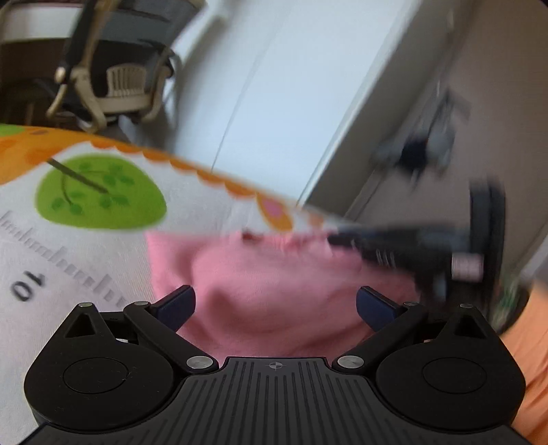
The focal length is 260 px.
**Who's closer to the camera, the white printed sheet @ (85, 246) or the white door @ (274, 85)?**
The white printed sheet is closest.

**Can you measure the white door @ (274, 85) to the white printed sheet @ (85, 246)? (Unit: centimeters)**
Approximately 74.1 cm.

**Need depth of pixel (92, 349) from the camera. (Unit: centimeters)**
Its depth is about 5.4 cm.

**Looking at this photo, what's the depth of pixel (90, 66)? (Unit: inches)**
Looks like 21.2 in.

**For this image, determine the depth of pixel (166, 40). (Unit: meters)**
The depth is 0.762 m.

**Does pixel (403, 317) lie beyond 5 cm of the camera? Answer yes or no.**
yes

